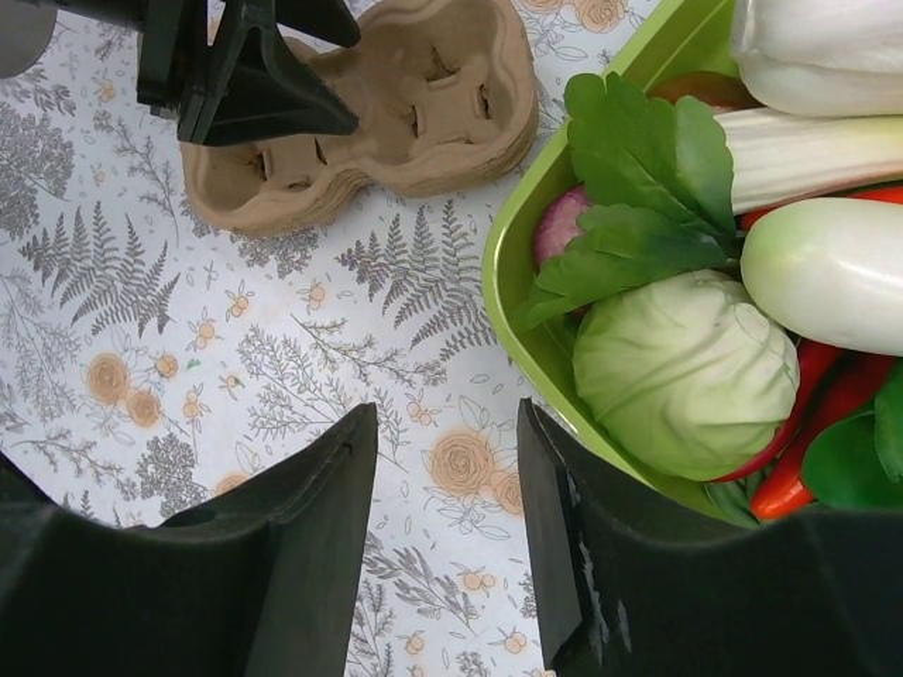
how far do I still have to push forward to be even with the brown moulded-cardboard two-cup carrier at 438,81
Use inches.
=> 10 inches
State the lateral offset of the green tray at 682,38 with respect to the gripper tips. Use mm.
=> Right: 116 millimeters
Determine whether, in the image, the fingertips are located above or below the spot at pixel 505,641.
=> Above
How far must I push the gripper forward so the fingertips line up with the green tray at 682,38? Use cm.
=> 21 centimeters
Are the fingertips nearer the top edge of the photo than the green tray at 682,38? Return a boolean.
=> False
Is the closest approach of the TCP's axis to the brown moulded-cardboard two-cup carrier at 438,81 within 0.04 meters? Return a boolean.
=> True
